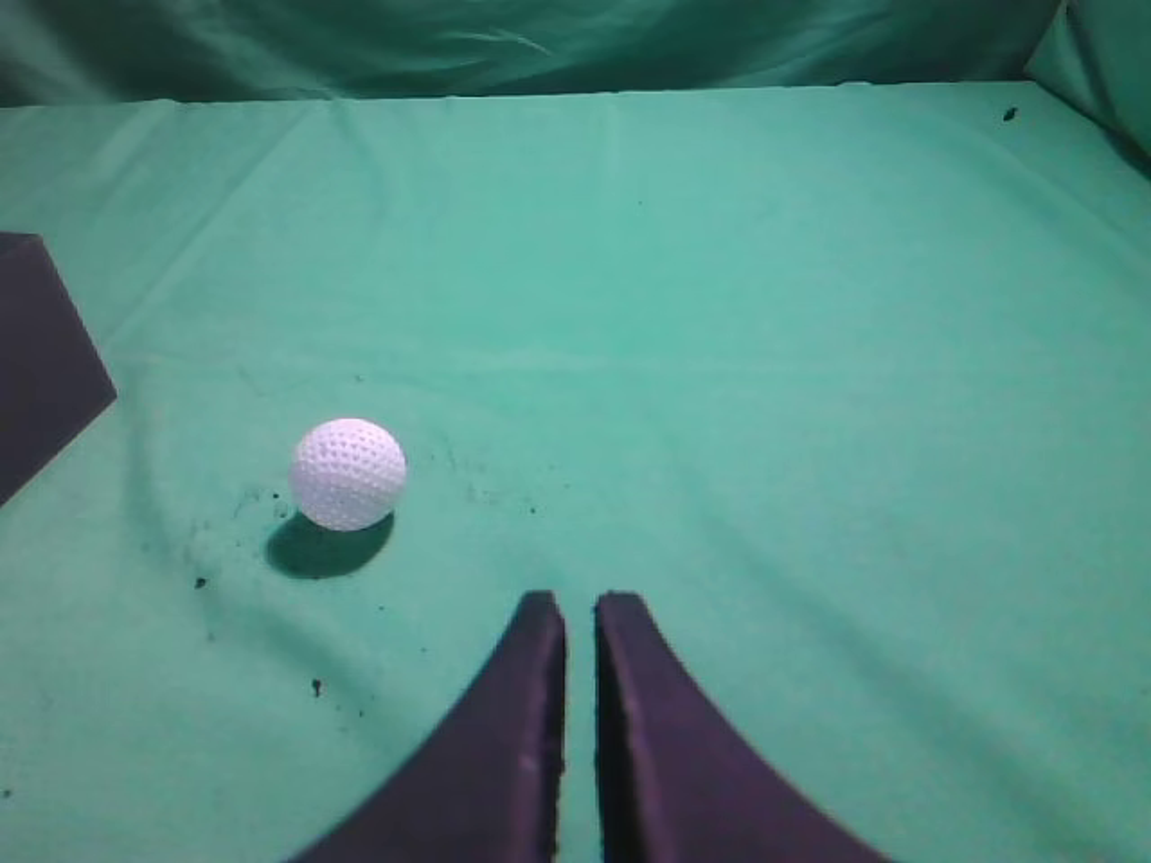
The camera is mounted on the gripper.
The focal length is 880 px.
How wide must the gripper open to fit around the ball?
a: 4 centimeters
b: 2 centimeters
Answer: a
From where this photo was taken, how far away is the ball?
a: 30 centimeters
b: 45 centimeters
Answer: a
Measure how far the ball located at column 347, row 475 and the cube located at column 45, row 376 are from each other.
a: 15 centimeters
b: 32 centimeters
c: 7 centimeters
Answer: a
